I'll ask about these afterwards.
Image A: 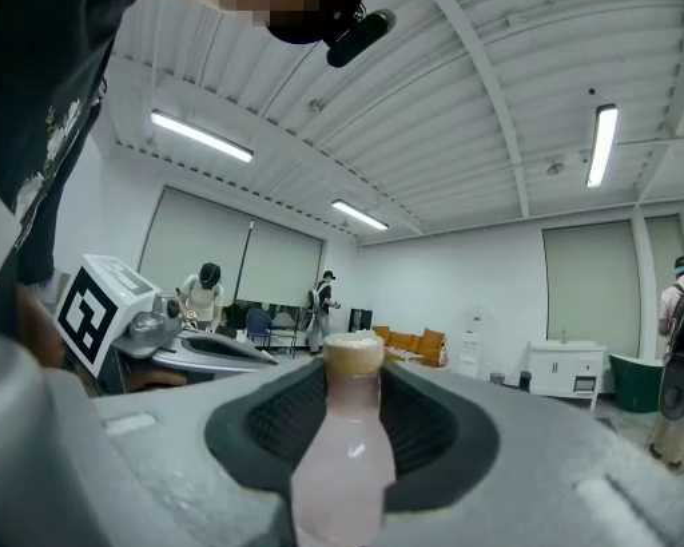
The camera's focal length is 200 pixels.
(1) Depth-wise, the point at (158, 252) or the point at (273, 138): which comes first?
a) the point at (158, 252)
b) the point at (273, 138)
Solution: b)
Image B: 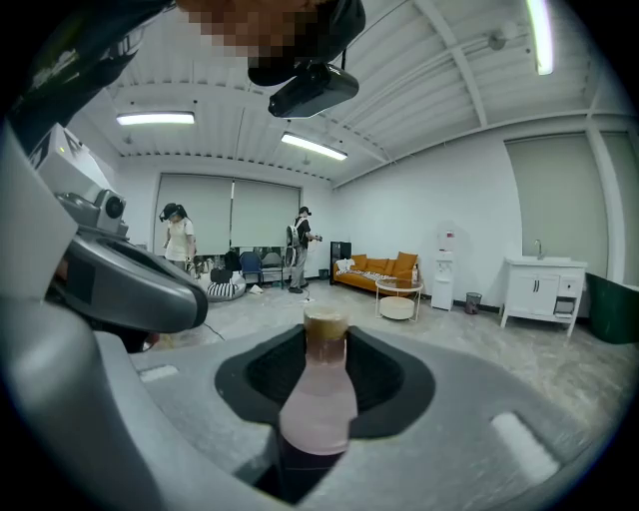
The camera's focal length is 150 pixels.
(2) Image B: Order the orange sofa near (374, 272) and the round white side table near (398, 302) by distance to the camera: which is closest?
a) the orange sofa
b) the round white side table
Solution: b)
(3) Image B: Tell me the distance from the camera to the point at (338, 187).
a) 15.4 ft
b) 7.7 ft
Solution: a)
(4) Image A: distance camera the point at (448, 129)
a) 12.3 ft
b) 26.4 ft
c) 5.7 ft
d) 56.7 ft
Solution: c)
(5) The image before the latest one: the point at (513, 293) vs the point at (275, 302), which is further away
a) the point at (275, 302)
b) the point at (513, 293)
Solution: a)
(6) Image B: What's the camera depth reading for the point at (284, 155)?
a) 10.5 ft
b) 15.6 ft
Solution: a)
